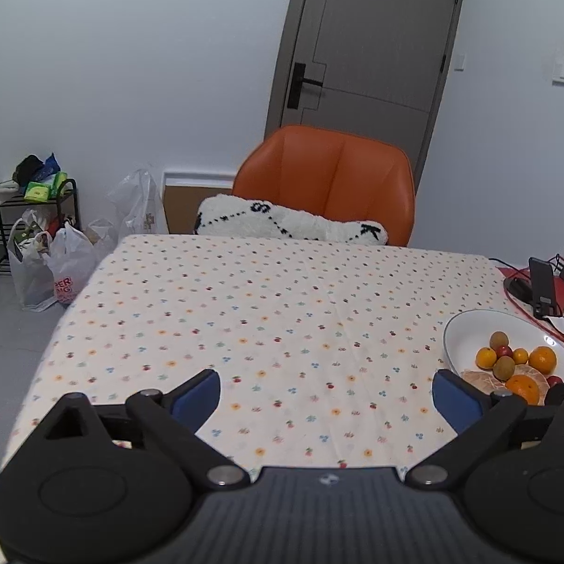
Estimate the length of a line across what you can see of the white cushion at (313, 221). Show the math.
Physical span ≈ 46.2 cm
Edge pixels: (198, 213), (384, 227)
Apparent span = √((384 - 198)² + (227 - 213)²) = 187 px
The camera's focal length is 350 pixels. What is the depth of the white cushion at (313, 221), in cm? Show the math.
Distance = focal length × physical span / apparent span = 350 × 46.2 / 187 = 86.5 cm
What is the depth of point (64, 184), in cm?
129.5
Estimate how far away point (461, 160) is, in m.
1.500
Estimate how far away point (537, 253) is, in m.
1.081
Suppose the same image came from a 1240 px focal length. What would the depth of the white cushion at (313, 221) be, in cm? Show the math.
Distance = focal length × physical span / apparent span = 1240 × 46.2 / 187 = 306.4 cm
